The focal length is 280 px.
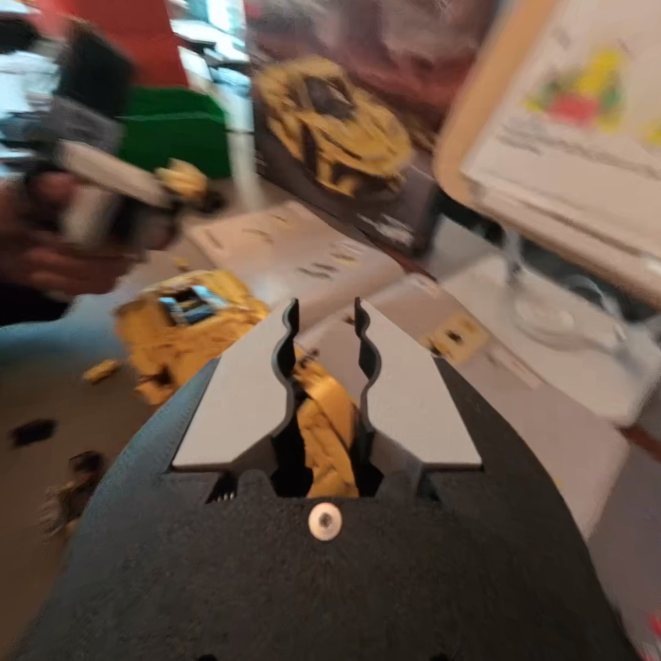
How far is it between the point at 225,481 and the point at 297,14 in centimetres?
52.1

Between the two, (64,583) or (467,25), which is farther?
(467,25)

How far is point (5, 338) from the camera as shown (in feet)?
0.893

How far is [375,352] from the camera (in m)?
0.097

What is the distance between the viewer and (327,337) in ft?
0.935

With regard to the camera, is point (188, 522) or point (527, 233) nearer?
point (188, 522)

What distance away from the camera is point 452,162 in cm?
27.9

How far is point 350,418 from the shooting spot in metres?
0.202

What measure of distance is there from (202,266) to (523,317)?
407mm

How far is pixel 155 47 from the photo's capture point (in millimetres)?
780

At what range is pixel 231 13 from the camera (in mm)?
2887

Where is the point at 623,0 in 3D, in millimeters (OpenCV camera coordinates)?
(198, -223, 187)

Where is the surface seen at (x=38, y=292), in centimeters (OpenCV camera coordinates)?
(-24.0, -3.1, 22.8)

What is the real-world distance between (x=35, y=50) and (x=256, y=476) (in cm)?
353.0

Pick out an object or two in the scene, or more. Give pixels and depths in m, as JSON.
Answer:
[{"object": "yellow car model", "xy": [186, 329], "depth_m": 0.214}]

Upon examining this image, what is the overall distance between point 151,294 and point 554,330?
42.9 cm

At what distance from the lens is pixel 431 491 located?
0.200ft
